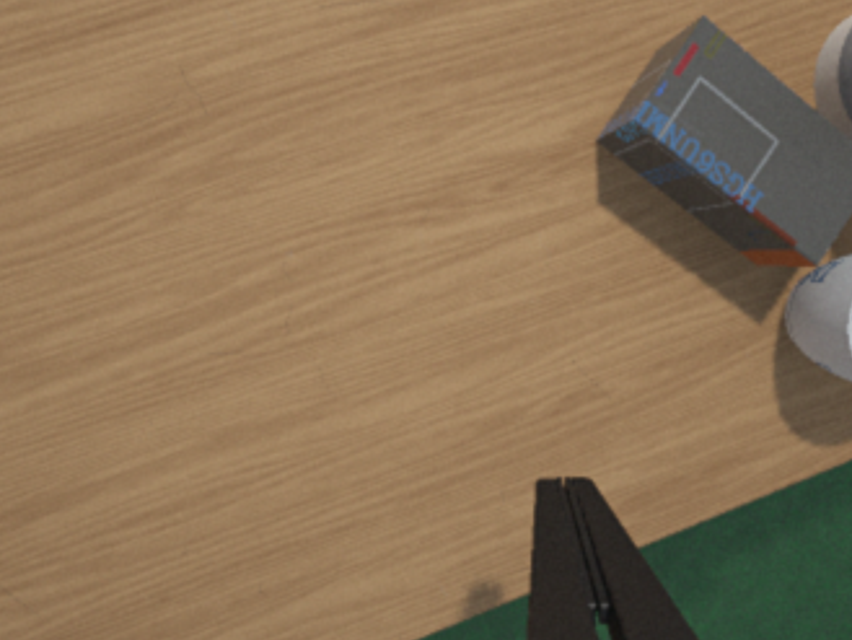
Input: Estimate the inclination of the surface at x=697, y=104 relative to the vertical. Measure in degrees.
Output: 90
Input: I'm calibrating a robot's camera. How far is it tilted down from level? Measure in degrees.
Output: 83
